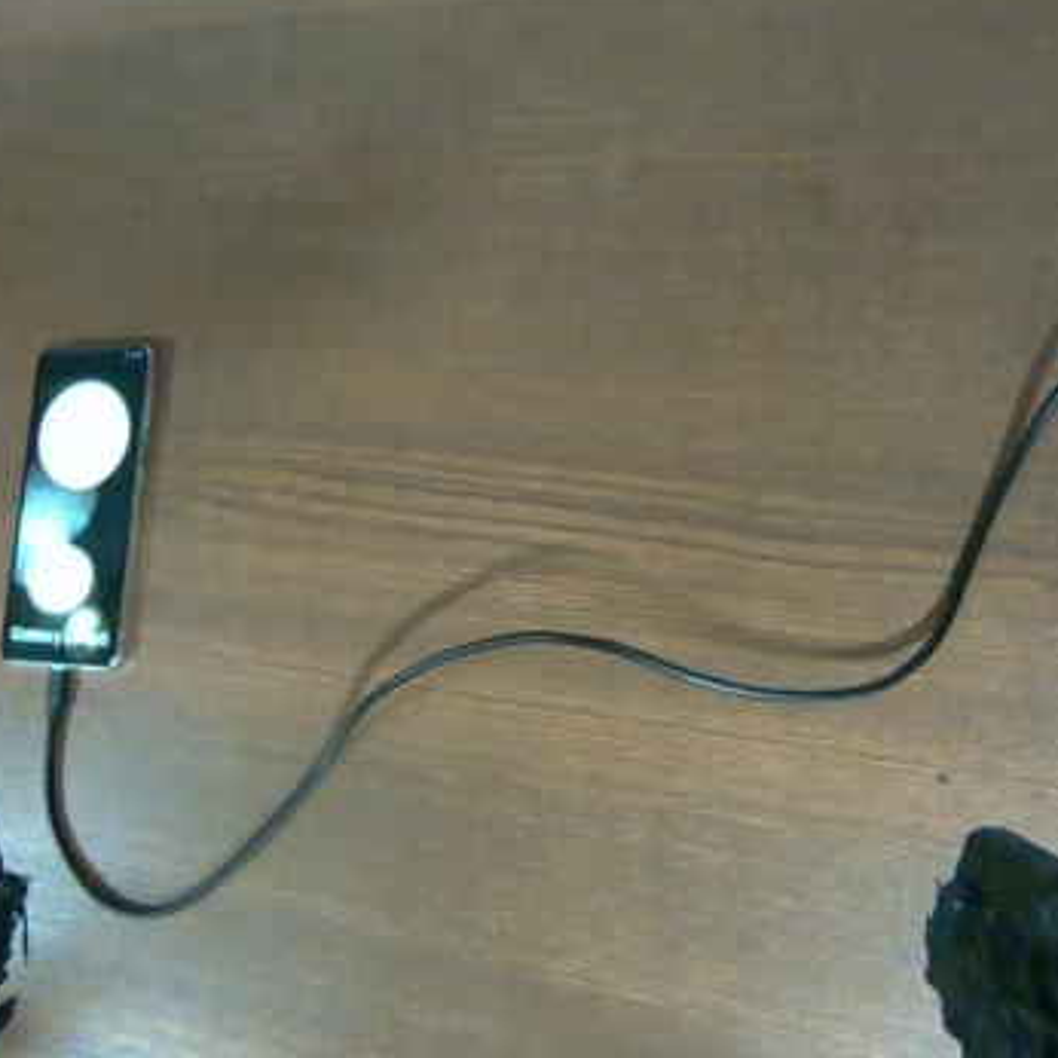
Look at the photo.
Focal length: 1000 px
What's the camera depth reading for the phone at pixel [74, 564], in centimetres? roughly 49.9cm
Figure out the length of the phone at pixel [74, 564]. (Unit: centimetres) roughly 16.7cm
